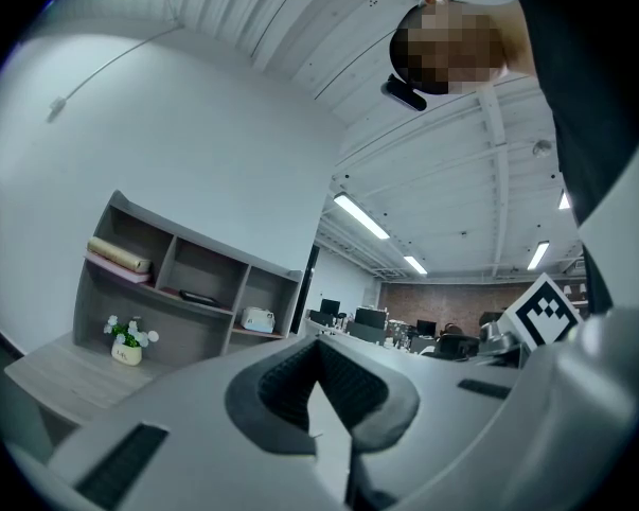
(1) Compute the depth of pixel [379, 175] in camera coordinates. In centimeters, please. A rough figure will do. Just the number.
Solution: 192
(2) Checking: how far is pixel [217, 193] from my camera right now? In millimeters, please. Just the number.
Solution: 651
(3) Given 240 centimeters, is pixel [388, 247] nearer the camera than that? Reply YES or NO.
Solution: NO
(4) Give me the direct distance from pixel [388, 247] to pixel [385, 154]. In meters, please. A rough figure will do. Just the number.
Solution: 2.55
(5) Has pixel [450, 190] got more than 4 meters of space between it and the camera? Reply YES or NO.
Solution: NO
